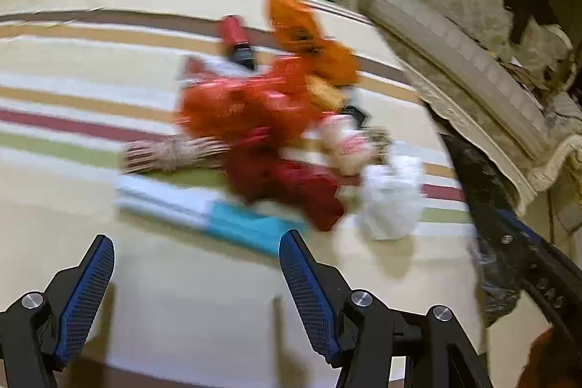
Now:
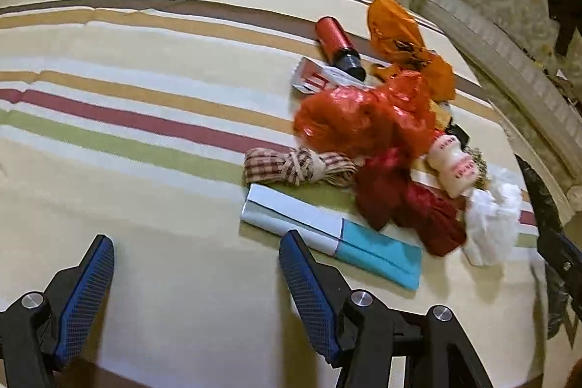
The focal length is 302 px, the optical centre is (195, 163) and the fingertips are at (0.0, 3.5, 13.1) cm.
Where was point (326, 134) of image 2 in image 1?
[199, 121]
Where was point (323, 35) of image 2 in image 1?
[224, 32]
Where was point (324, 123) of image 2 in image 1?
[198, 111]
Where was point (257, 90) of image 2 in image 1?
[151, 88]
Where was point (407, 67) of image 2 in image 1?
[305, 55]
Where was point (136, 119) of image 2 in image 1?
[46, 120]
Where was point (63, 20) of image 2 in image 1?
out of view
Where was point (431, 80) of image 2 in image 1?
[325, 65]
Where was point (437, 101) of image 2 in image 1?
[337, 84]
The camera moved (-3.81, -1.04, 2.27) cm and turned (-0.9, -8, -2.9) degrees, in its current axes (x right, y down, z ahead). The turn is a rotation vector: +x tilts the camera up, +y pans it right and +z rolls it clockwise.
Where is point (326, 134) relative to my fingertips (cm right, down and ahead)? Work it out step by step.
Same point in image 1: (199, 121)
Lens distortion: too large to triangulate
Depth by eye ≈ 14.1 cm
Right of the camera ≈ 6.6 cm
Down from the camera ≈ -1.5 cm
Offset = (right, down, depth) - fingertips = (6.6, -1.5, 14.1) - (0.0, 3.5, 13.1) = (6.6, -5.0, 1.0) cm
If I closed now, would that point be between the fingertips? no
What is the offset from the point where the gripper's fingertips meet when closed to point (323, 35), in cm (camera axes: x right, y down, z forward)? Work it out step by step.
Same point in image 1: (224, 32)
Lens distortion: too large to triangulate
Depth by eye ≈ 20.8 cm
Right of the camera ≈ 10.1 cm
Down from the camera ≈ -10.1 cm
Offset = (right, down, depth) - fingertips = (10.1, -10.1, 20.8) - (0.0, 3.5, 13.1) = (10.1, -13.6, 7.7) cm
If I closed now, would that point be between the fingertips? no
